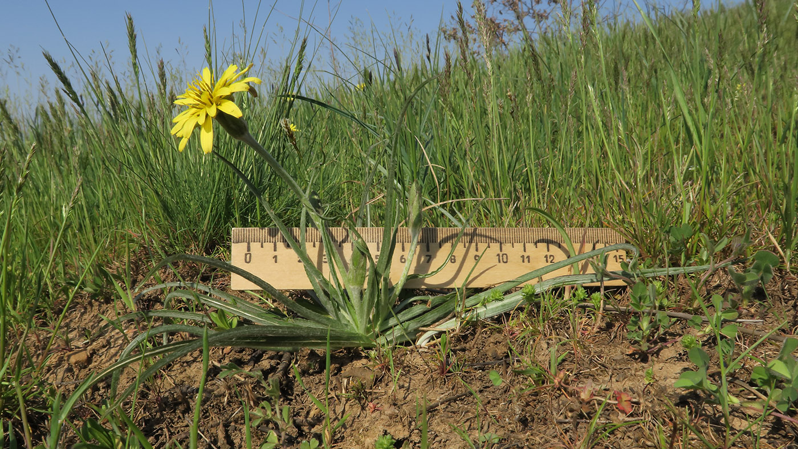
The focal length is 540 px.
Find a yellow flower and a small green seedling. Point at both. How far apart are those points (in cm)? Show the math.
Yellow flower: at (209, 103), depth ≈ 17.8 cm
Small green seedling: at (646, 318), depth ≈ 18.9 cm
Gap in the image plane ≈ 16.7 cm
Depth gap = 18.9 − 17.8 = 1.1 cm
Distance = √(gap in the image plane² + depth gap²) = √(16.7² + 1.1²) = 16.7 cm
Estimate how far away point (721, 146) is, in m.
0.248
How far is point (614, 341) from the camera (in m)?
0.199
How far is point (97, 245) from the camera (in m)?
0.258
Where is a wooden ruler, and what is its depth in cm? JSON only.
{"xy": [429, 256], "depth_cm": 23.8}
